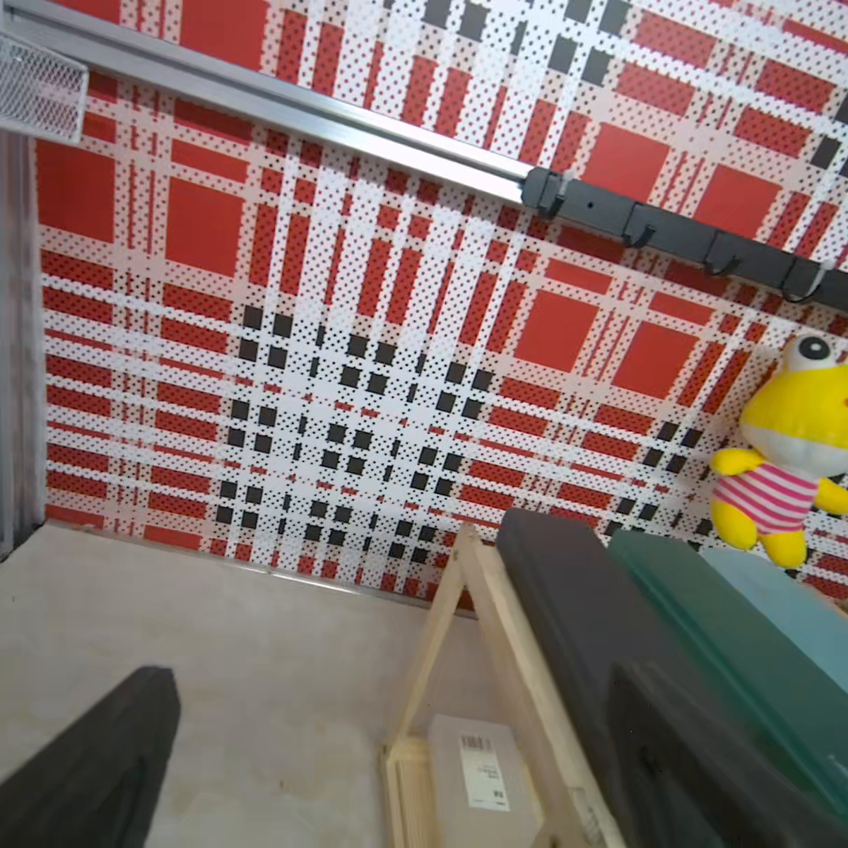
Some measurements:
Which way is the white barcode label near [483, 779] from the fingertips, left or right, and how far?
Answer: right by 7.3 cm
How far vertically does the white barcode label near [483, 779] sit from the gripper's forward line, in the gripper's own frame?
Answer: down by 31.1 cm
What's the remaining forward stroke to the white barcode label near [483, 779]?
Answer: about 14.8 cm
